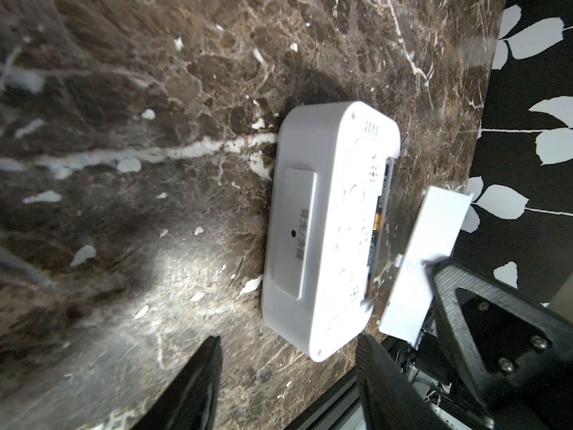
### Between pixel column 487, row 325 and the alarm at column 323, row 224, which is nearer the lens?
The alarm at column 323, row 224.

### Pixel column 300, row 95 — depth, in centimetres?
15.3 centimetres.

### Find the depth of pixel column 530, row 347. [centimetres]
14.2 centimetres.

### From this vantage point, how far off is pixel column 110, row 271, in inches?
3.9 inches.

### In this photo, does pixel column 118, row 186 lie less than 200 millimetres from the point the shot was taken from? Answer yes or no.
Yes.

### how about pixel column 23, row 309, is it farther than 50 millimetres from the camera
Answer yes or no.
Yes.

